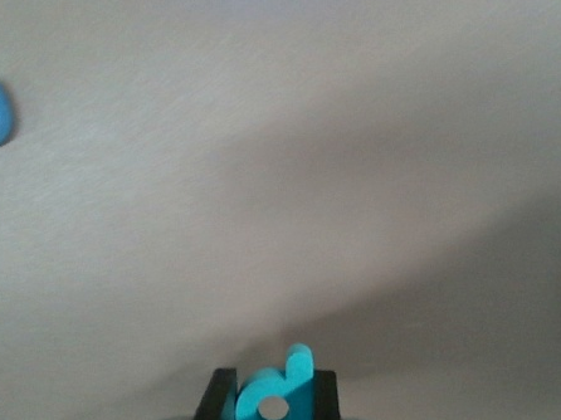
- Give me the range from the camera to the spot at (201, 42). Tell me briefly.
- The distance from the camera to the spot at (201, 42) is 174 mm.
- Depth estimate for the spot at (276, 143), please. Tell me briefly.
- In camera coordinates, the spot at (276, 143) has a depth of 177 mm.
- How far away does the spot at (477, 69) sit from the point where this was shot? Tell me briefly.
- From the lens, the spot at (477, 69) is about 169 mm away.
